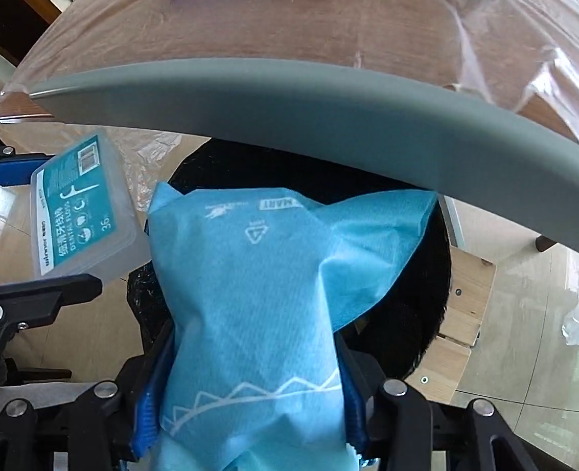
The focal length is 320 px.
1. farther from camera: the point at column 254, row 310 or the point at column 35, row 24?
[A] the point at column 35, row 24
[B] the point at column 254, row 310
A
2. Tell me the distance between the camera and the blue tissue packet at column 260, row 318.
[A] 80 millimeters
[B] 43 millimeters
[C] 13 millimeters
[D] 23 millimeters
A
3. Estimate how far from the lens the point at column 71, row 186 is.
[A] 183 millimeters
[B] 123 millimeters
B
4. How far is the point at column 236, row 301 away from the blue tissue packet at column 260, row 318?
8 millimeters
5. What's the distance from my viewpoint to the point at column 224, row 406?
[A] 70 millimeters
[B] 122 millimeters
A
